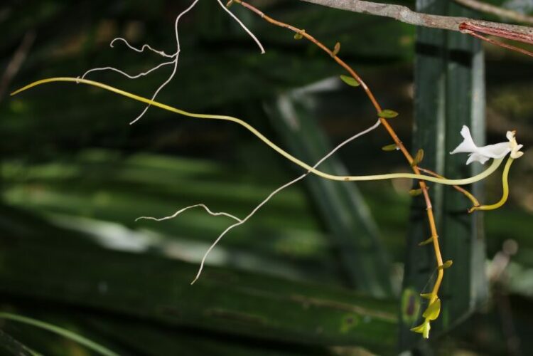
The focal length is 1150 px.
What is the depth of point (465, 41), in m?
0.519
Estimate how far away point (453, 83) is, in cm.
53.3
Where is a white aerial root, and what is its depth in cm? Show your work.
Position in the image: (261, 203)
Endpoints: (136, 220), (379, 124)
Span in pixels = sqrt((379 - 136)**2 + (220 - 124)**2) = 261 px
Actual span ~ 9.2 cm
Depth = focal length * actual span / span in pixels = 1150 * 9.2 / 261 = 40.5 cm
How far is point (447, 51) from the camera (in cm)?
52.7
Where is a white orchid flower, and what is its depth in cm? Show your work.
Position in the image: (487, 149)
Endpoints: (450, 152), (523, 152)
Span in pixels = 523 - 450 = 73 px
Actual span ~ 2.4 cm
Depth = focal length * actual span / span in pixels = 1150 * 2.4 / 73 = 37.8 cm
